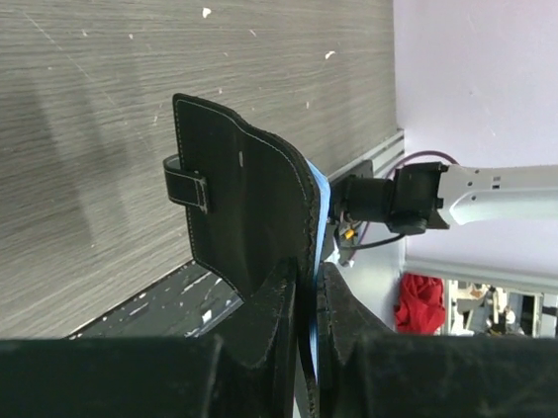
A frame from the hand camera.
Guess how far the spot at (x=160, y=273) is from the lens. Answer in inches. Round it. 13 inches.
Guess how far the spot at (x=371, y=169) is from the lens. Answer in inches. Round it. 27 inches.
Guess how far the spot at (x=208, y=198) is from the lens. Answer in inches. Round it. 9 inches.
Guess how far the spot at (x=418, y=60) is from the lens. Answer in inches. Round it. 30 inches.
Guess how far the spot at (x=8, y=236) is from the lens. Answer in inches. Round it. 9 inches.
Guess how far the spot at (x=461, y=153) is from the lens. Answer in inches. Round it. 31 inches.
